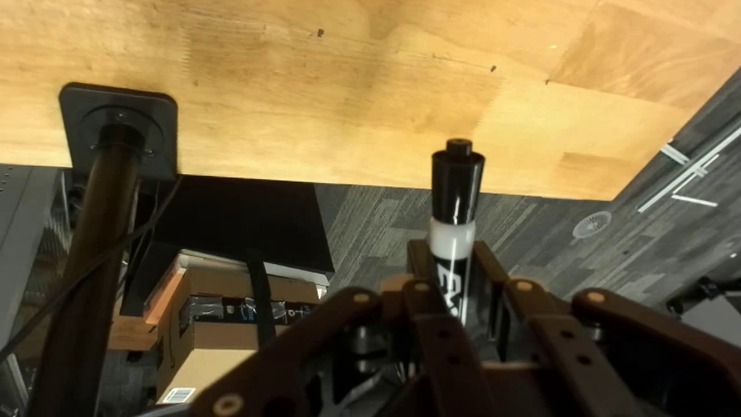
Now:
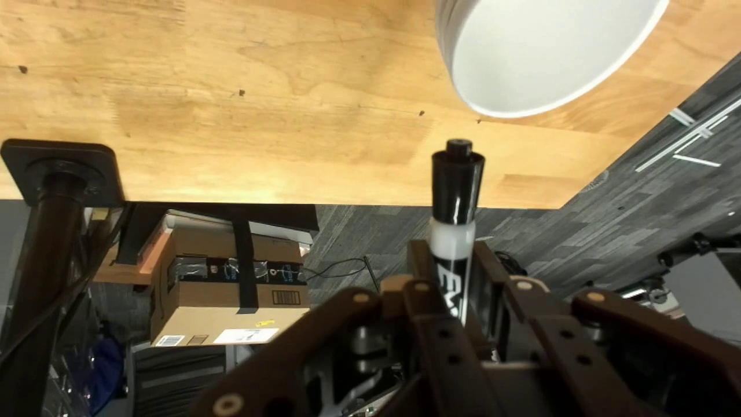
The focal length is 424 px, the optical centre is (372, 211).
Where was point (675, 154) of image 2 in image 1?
[673, 194]
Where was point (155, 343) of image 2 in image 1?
[162, 399]
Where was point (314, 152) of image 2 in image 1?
[381, 115]
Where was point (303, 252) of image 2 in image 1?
[321, 294]
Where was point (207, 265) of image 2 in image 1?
[223, 305]
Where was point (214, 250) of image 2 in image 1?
[230, 290]
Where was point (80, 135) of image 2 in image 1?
[145, 81]
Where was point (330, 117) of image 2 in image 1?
[403, 69]
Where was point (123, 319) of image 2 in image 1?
[113, 397]
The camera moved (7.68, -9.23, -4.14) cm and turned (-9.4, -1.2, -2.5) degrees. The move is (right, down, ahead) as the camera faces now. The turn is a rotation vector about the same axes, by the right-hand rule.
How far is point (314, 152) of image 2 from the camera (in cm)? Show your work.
In image 1: (381, 115)
Lens distortion: small
With the camera's turn undone = (381, 115) rotated by (9.4, 1.2, 2.5) degrees = (397, 39)
Shift in y = 39 − 152 = -113 px
Pixels from centre = 39 − 211 = -172 px
Depth = (focal length × move down − pixels from centre × move ahead) ÷ shift = (424 × (-9.23) − (-172) × (-4.14)) ÷ (-113) = (-3913.52 − 712.08) ÷ (-113) = -4625.6 ÷ (-113) = 40.9 cm
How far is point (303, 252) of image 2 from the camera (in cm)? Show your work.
In image 1: (321, 294)
Lens distortion: small
With the camera's turn undone = (321, 294) rotated by (9.4, 1.2, 2.5) degrees = (329, 221)
Shift in y = 221 − 252 = -31 px
Pixels from centre = 221 − 211 = 10 px
Depth = (focal length × move down − pixels from centre × move ahead) ÷ shift = (424 × (-9.23) − 10 × (-4.14)) ÷ (-31) = (-3913.52 − (-41.4)) ÷ (-31) = -3872.12 ÷ (-31) = 124.9 cm
